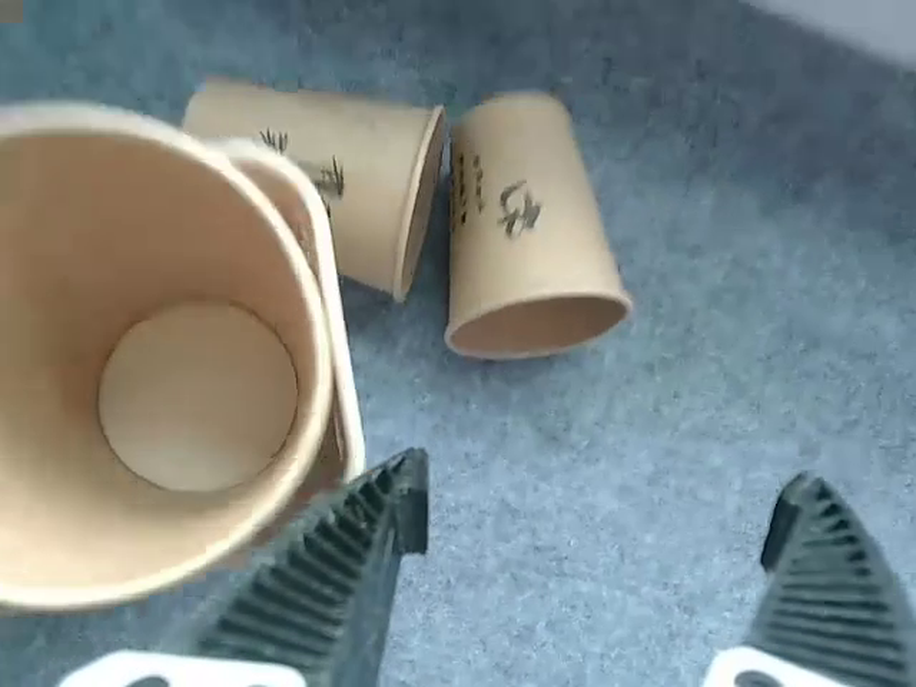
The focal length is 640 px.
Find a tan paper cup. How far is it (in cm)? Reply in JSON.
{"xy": [536, 279], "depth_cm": 22.7}
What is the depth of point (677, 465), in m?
0.305
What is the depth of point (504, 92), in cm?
32.1
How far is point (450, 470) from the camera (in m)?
0.282
